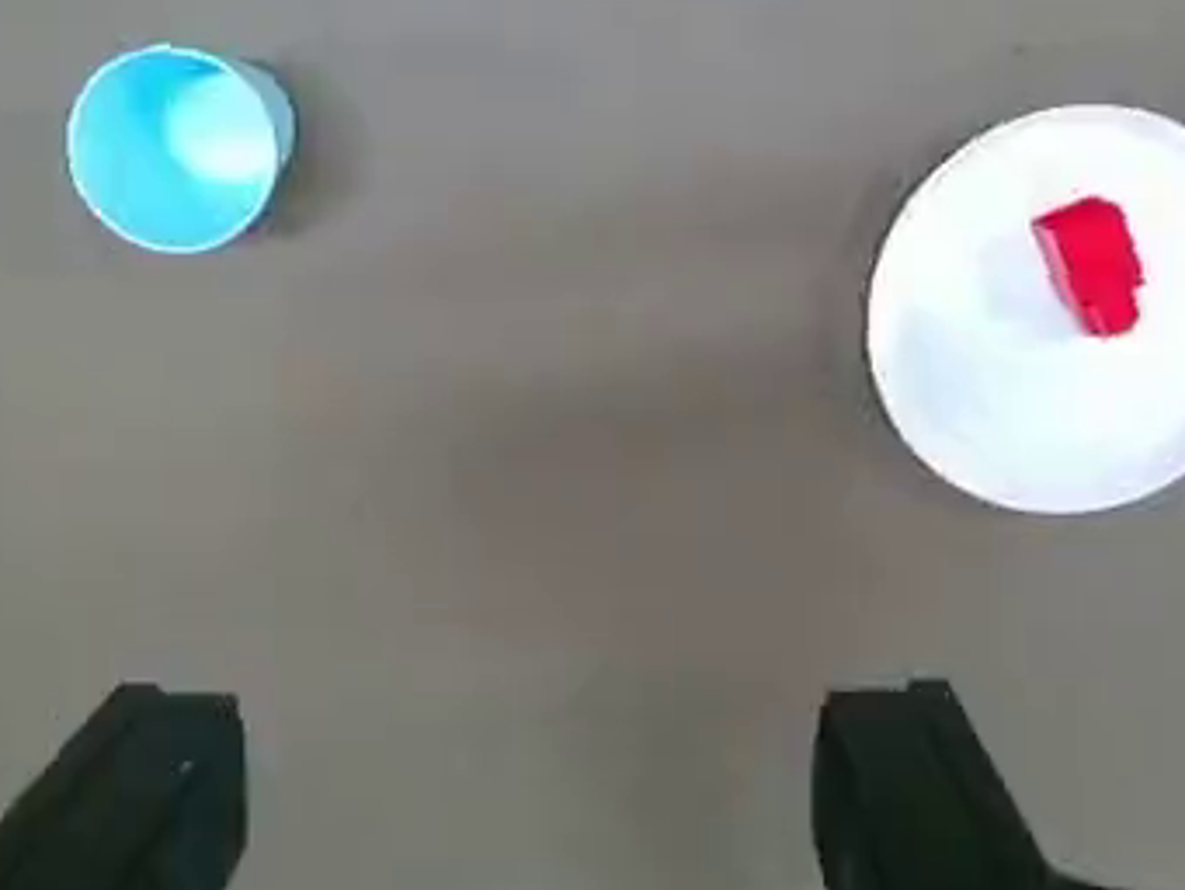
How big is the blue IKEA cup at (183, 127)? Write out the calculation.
True span ≈ 8.3 cm
Edges: (143, 248), (208, 53)
Span in the image = √((208 − 143)² + (248 − 53)²) = 206 px
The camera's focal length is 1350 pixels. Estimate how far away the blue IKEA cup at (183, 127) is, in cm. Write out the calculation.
Depth = focal length × true span ÷ span in the image = 1350 × 8.3 ÷ 206 = 54.4 cm
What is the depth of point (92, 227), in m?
0.59
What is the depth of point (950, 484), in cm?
62.3
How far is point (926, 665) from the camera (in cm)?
64.2
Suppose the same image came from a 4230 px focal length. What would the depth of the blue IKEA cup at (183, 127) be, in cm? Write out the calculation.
Depth = focal length × true span ÷ span in the image = 4230 × 8.3 ÷ 206 = 170.4 cm
